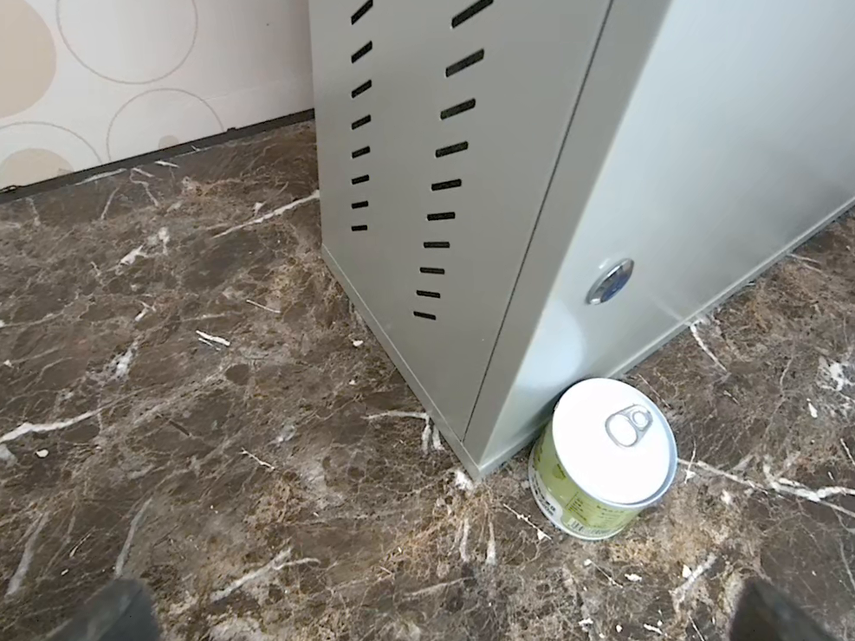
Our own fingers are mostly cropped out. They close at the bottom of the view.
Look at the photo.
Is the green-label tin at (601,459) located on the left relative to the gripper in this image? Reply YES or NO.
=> NO
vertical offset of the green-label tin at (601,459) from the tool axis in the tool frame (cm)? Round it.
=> Move 15cm down.
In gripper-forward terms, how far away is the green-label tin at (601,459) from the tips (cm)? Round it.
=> The green-label tin at (601,459) is 20cm ahead.
